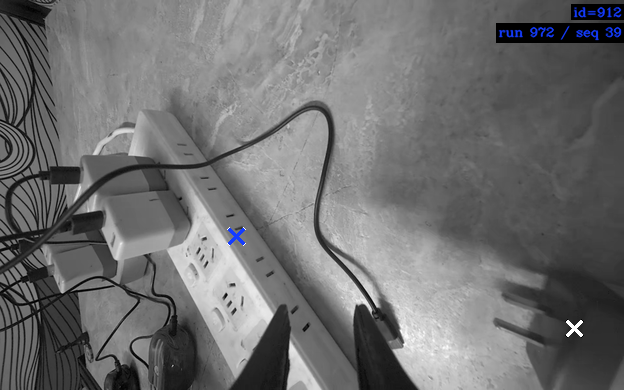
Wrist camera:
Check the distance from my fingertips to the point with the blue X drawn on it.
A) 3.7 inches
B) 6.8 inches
A)
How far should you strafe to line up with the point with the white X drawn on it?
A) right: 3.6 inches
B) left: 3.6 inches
A)
